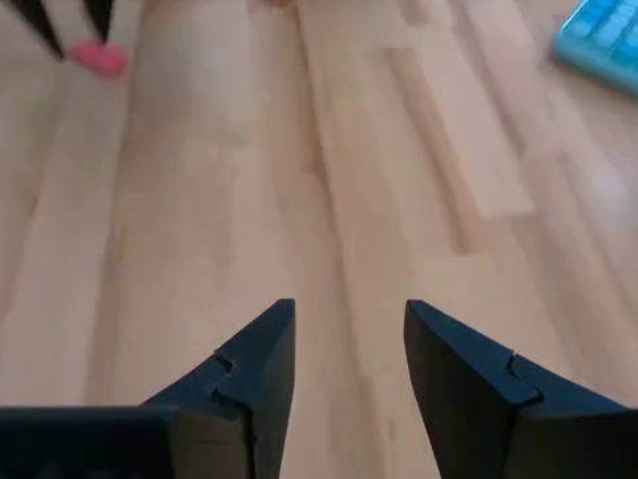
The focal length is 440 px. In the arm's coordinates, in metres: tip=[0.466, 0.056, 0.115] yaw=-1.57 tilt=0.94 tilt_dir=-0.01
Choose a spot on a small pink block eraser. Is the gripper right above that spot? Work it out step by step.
Small pink block eraser: at (95, 55)
Going straight down, the gripper lands at: (331, 419)
Error right in the image ≈ -0.182 m
Error up in the image ≈ 0.259 m
Image right, in the arm's axes = (cos(yaw), sin(yaw)) = (cos(-1.57), sin(-1.57)) = (0.001, -1.000)
Image up, in the arm's axes = (-sin(yaw), cos(yaw)) = (1.000, 0.001)
Move = error right × image right + error up × image up = -0.182 × (0.001, -1.000) + 0.259 × (1.000, 0.001) = (0.259, 0.182) m
Target = tip + move = (0.466, 0.056) + (0.259, 0.182) = (0.725, 0.238) m
Length of the move = √(0.259² + 0.182²) = 0.317 m
Lined up (within 0.02 m)? 0.317 ≥ 0.02, so no
